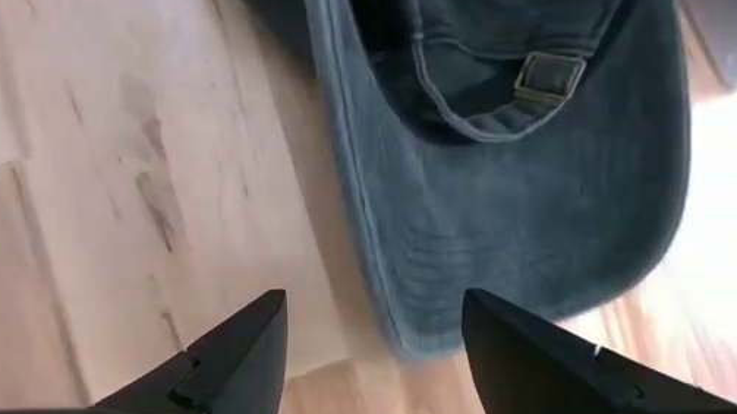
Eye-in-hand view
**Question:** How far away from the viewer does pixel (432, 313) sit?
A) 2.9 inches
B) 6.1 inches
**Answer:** B

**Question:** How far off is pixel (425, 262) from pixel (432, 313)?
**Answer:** 0.7 inches.

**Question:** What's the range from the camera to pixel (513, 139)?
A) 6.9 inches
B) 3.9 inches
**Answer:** A

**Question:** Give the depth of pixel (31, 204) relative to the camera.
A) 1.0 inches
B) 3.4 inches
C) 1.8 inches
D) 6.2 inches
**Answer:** D

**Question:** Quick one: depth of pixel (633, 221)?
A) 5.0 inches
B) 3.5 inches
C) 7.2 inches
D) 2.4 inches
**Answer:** C

